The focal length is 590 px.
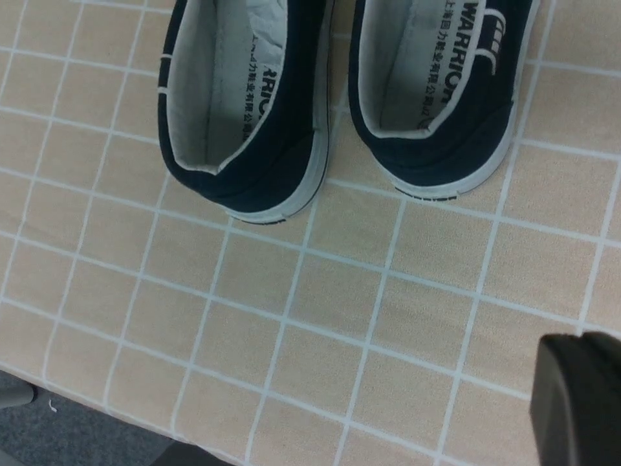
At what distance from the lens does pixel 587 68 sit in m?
0.296

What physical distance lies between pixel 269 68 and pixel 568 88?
0.158 m

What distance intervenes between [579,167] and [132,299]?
26.8 centimetres

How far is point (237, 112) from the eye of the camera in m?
0.327

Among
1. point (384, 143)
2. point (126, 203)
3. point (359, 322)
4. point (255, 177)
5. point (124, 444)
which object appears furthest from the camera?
point (124, 444)

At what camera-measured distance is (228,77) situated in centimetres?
32.9

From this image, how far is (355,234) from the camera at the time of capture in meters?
0.328

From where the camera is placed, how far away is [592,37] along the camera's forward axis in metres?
0.297

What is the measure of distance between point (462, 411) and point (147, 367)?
0.187 m

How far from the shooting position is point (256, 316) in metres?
0.340

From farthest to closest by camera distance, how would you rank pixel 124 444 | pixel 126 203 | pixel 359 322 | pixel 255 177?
pixel 124 444, pixel 126 203, pixel 359 322, pixel 255 177

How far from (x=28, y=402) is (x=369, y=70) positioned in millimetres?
1304

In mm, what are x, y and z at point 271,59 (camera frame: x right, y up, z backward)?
(-21, 95, -327)

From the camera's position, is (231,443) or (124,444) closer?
(231,443)

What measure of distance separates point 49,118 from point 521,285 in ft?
1.067

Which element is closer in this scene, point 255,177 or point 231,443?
point 255,177

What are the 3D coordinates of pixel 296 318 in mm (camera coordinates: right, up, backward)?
(-8, -48, -332)

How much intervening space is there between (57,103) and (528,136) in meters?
0.307

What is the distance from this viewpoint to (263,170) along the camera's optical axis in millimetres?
280

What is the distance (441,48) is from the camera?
28.4 cm

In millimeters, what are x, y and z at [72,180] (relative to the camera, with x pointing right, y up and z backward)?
(-156, 35, -398)

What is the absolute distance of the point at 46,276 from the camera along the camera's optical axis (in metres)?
0.395
